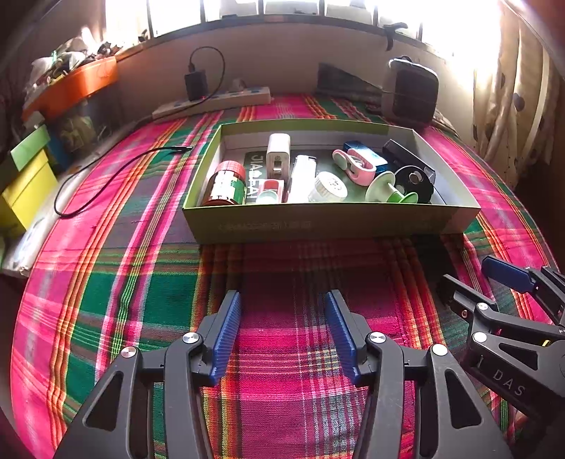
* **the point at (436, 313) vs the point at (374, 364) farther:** The point at (436, 313).
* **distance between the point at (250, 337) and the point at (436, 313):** 0.122 meters.
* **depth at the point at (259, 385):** 0.095 meters.
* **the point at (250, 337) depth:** 0.112 meters.
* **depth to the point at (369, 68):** 0.382 meters.
